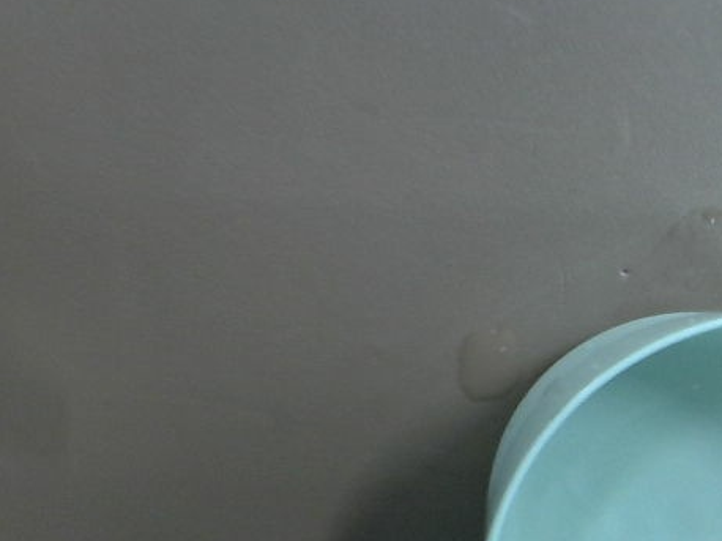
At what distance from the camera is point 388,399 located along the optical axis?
0.194 m

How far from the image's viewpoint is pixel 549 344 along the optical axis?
0.632 feet

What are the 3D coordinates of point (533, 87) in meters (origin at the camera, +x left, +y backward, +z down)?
(-0.043, -0.182, -0.046)

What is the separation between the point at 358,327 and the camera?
19.0 centimetres

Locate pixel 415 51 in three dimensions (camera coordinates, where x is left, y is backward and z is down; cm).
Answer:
(-1.3, -18.0, -5.4)

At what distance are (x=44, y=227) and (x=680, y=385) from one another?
16.6 cm

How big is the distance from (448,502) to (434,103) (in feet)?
0.347

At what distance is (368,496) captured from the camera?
0.649ft

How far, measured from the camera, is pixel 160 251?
0.608 feet

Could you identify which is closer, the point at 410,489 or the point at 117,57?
the point at 117,57

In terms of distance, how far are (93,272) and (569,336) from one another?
12.3cm

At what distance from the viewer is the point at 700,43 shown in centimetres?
18.2

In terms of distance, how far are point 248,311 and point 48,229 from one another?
0.175ft

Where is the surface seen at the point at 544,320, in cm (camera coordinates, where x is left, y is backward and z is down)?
(-4.8, -19.2, 1.3)

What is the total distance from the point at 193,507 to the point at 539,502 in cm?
9.1

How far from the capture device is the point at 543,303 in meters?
0.191

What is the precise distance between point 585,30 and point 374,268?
3.14 inches

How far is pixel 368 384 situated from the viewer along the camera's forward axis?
0.193 metres

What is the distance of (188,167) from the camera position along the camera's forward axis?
0.182 metres
